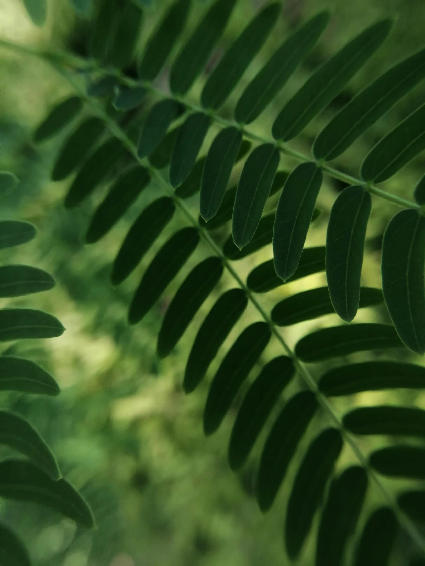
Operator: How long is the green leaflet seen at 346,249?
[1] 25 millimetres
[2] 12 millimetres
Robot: 2
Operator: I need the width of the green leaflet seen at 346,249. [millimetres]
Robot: 3 millimetres.
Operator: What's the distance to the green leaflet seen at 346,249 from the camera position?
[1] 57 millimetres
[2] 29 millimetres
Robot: 1
